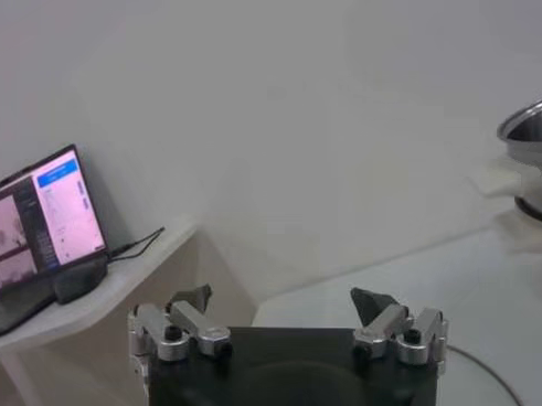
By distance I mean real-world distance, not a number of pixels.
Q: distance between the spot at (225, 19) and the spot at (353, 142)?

0.316 m.

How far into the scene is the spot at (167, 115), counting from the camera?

0.711 m.

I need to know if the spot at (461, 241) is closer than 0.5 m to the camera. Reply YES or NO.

NO.

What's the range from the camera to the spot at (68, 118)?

0.757 m.

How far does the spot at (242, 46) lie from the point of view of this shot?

0.649 m.

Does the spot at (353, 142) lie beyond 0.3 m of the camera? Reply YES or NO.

YES.

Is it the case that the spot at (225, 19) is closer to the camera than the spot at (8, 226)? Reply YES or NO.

YES.

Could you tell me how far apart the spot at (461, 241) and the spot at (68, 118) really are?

0.808 m.

